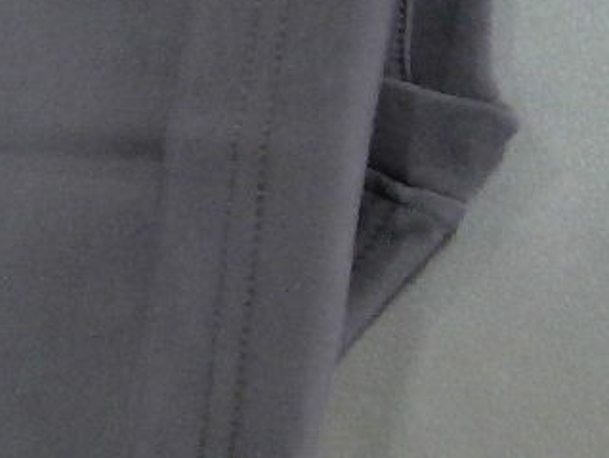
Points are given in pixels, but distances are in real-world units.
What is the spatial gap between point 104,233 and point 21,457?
0.160 feet

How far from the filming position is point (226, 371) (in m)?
0.166

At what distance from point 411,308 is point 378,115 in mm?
37

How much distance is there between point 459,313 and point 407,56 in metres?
0.051

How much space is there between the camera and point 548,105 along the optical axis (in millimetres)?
173

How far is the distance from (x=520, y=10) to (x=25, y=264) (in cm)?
11.0

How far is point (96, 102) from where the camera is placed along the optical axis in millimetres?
184

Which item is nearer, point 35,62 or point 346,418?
point 346,418

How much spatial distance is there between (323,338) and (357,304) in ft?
0.034

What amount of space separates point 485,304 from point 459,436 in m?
0.025

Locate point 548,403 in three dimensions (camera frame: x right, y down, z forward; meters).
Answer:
(0.044, 0.032, 0.163)

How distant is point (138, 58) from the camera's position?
0.605 ft

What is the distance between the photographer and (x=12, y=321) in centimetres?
17.8

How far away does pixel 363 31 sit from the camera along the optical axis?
170mm

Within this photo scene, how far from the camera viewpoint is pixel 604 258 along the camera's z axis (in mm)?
167

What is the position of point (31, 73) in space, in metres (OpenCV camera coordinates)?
(-0.059, -0.034, 0.188)

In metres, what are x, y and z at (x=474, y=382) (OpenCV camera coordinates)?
(0.031, 0.028, 0.166)

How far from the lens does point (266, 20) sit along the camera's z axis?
177mm

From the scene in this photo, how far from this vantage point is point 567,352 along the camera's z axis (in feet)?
0.540
